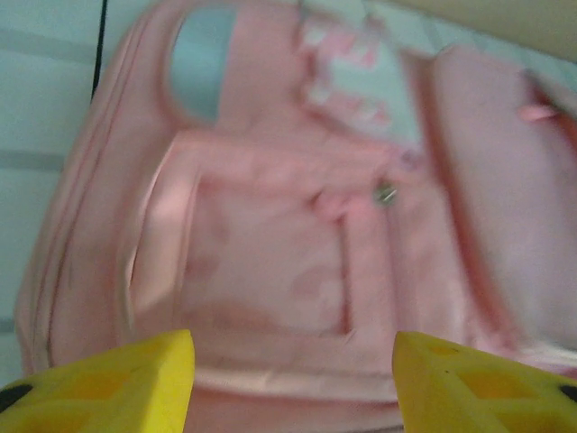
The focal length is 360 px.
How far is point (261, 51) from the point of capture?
9.18 inches

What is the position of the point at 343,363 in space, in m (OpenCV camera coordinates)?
(0.023, 0.060, 0.148)

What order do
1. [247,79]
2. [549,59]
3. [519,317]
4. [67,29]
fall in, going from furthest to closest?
[549,59] → [67,29] → [247,79] → [519,317]

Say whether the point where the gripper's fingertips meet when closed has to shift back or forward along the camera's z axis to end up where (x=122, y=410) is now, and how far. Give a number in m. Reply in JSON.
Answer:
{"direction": "back", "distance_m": 0.036}

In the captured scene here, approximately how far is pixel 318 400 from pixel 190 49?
0.205 metres

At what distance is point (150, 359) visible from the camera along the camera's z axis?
0.242ft

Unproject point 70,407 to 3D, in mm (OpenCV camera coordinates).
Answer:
(-36, 31, 59)

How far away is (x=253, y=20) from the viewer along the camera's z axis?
0.814 ft

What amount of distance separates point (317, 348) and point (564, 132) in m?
0.254

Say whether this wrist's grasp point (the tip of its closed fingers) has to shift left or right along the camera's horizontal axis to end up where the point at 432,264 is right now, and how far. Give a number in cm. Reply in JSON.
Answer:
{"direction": "right", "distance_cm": 6.9}

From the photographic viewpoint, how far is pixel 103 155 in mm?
170

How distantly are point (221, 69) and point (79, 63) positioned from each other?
12.4 cm

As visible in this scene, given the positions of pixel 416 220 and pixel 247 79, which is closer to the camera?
pixel 416 220

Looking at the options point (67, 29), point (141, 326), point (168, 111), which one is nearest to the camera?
point (141, 326)

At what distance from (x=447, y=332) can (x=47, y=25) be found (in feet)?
1.100

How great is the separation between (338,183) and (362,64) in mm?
116

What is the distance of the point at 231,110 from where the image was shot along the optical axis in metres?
0.201

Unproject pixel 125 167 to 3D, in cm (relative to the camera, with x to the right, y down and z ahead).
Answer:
(-7.7, -2.4, 17.0)

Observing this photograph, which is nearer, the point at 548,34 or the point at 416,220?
the point at 416,220

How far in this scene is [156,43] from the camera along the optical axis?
0.688 ft

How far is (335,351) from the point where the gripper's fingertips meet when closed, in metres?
0.063

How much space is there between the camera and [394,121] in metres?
0.232

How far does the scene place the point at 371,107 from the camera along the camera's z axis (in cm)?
23.4

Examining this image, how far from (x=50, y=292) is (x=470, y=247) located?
195mm

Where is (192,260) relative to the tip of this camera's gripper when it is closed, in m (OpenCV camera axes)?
(-0.042, -0.016, 0.060)

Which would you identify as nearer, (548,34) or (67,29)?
(67,29)

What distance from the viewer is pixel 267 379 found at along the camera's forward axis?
0.454 ft
